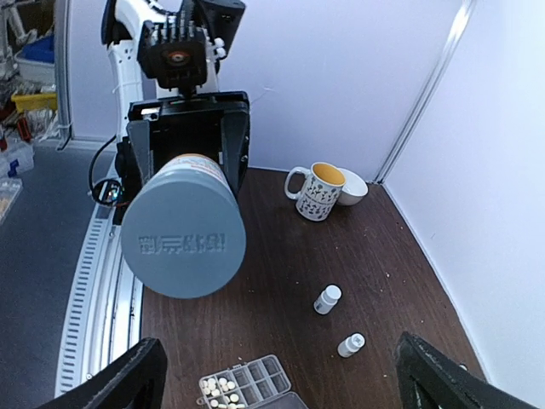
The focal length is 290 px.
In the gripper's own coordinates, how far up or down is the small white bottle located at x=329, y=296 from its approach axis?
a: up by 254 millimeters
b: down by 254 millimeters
b
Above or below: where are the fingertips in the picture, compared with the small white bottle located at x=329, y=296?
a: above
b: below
b
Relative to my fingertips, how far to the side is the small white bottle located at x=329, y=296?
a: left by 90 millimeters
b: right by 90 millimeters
b
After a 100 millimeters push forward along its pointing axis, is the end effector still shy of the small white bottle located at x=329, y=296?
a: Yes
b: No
a
